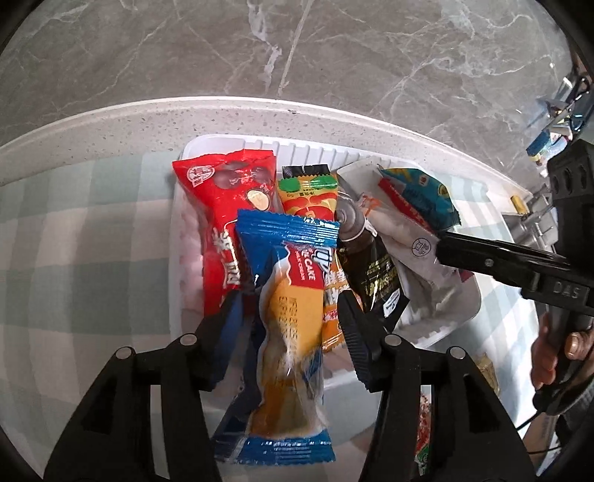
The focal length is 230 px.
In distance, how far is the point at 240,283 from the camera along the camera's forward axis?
13.6 centimetres

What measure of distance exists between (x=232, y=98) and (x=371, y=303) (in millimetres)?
228

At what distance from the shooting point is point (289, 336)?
0.316 feet

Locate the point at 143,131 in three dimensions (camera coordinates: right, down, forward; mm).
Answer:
(-146, -111, 177)

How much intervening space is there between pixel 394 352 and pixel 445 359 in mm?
22

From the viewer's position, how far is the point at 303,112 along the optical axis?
0.702 feet

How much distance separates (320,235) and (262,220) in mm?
38

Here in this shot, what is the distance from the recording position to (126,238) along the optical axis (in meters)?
0.161

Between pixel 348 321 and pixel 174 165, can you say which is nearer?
pixel 348 321

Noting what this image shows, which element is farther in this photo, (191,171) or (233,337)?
(191,171)

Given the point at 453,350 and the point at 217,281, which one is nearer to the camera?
the point at 453,350

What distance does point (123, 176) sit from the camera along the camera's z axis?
7.26 inches

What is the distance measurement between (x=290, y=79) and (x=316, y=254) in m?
0.178

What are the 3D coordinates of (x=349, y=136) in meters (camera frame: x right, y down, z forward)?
(0.074, -0.128, 0.252)

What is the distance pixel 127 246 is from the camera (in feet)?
0.522

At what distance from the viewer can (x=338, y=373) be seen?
132 mm

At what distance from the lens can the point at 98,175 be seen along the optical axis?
175 millimetres

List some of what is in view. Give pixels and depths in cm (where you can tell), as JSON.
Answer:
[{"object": "red packet", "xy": [223, 208], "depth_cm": 14.2}, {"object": "orange packet", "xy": [307, 192], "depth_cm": 17.3}, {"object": "checked cloth", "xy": [75, 260]}, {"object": "grey marble wall", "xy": [186, 48]}, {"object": "blue cake packet", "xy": [289, 297], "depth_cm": 10.7}, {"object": "white tray", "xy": [178, 260], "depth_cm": 13.8}]
